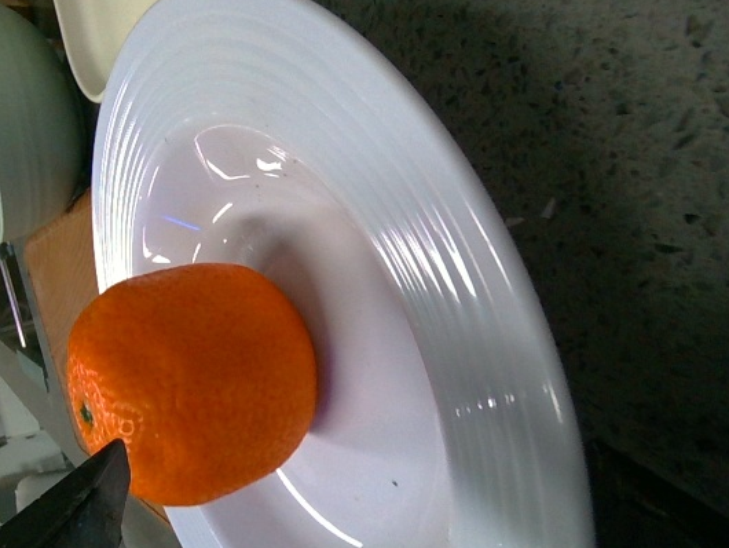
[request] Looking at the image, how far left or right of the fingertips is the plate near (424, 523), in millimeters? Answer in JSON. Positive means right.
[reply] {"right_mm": 26}
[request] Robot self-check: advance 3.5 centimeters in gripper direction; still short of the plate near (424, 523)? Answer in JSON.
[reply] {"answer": false}
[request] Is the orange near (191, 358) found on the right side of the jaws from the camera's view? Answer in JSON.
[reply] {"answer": false}
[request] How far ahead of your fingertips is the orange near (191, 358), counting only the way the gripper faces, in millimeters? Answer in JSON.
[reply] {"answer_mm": 44}
